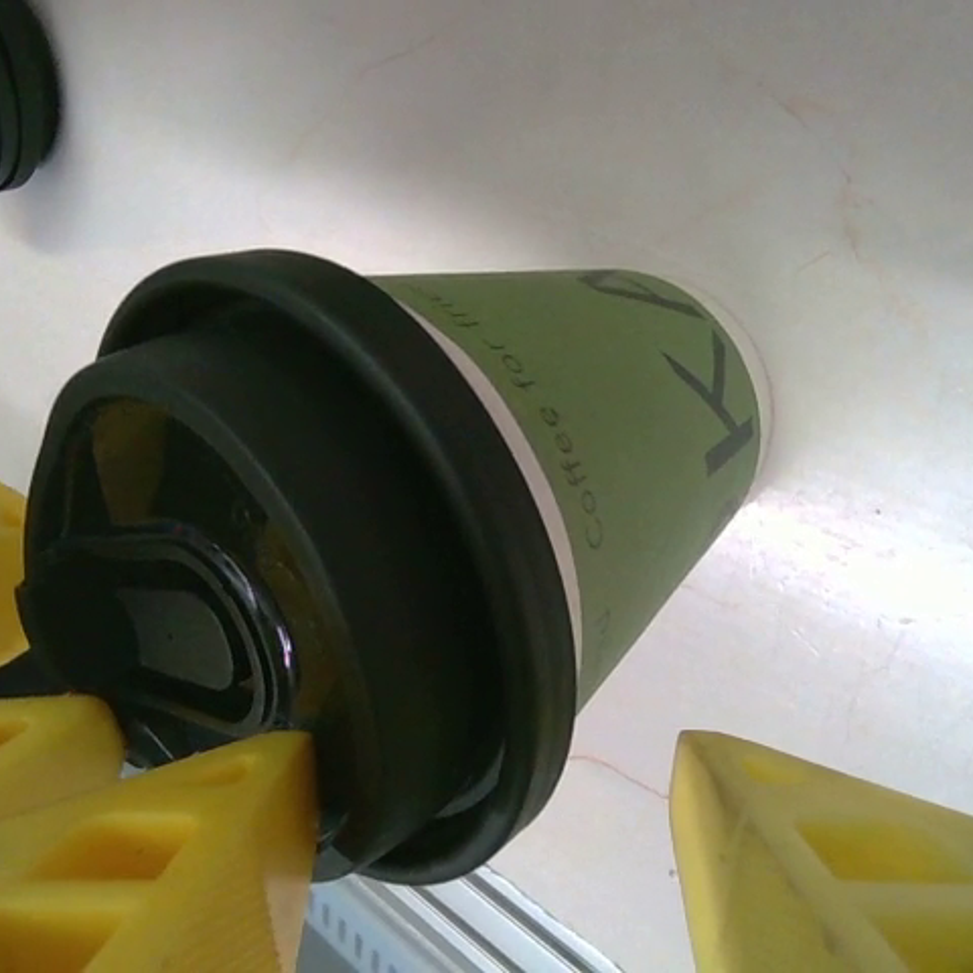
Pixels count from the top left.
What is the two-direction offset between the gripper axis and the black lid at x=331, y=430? 1.7 cm left; 4.0 cm up
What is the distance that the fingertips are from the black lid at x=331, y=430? around 4.5 cm
